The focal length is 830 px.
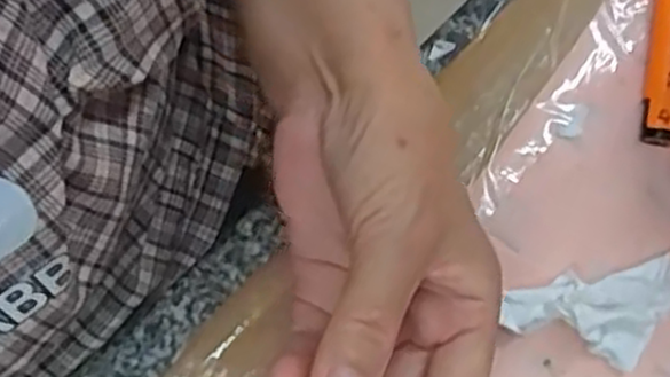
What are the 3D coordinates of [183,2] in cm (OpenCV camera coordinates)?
(-4.4, -5.5, 25.3)

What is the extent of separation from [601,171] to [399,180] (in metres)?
0.116

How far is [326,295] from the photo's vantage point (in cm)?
29.0

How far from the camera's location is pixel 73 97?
0.769ft

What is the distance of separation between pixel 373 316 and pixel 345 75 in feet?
0.264

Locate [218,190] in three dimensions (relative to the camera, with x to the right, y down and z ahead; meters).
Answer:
(-0.052, 0.001, 0.378)

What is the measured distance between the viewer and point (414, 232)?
0.793ft

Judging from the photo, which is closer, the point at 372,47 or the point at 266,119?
the point at 372,47

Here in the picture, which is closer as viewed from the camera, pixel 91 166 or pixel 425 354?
pixel 91 166

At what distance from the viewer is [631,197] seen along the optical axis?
32.1 centimetres

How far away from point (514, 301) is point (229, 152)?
5.76 inches

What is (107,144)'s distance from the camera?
10.14 inches

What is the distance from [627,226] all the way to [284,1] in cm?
15.5

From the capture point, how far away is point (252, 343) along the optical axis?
325 millimetres

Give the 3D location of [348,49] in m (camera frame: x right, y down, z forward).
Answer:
(0.005, -0.045, 0.274)

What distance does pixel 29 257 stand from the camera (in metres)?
0.240

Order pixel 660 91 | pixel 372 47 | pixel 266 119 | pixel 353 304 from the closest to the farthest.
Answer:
pixel 353 304, pixel 372 47, pixel 660 91, pixel 266 119

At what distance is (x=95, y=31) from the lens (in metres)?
0.233

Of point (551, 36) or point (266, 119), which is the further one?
point (266, 119)

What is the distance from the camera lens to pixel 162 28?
25.1cm

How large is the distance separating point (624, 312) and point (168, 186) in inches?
7.47

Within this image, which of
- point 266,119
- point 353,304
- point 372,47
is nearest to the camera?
point 353,304

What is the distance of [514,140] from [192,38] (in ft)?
0.476
